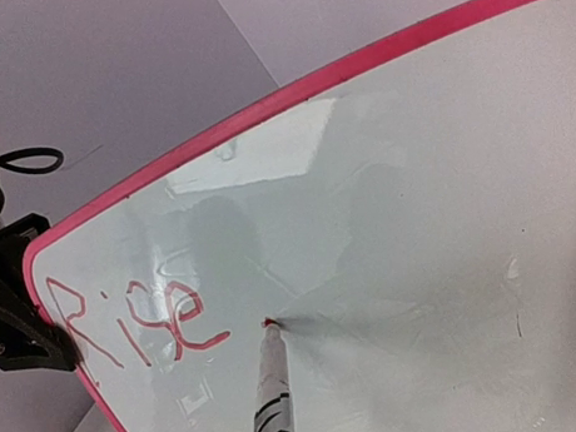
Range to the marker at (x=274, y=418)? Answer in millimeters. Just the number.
95
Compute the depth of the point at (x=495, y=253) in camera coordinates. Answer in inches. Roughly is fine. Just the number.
4
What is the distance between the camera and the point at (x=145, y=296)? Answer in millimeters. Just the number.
155
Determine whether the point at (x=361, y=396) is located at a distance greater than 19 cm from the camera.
no
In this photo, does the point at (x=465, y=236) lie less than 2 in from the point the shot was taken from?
no
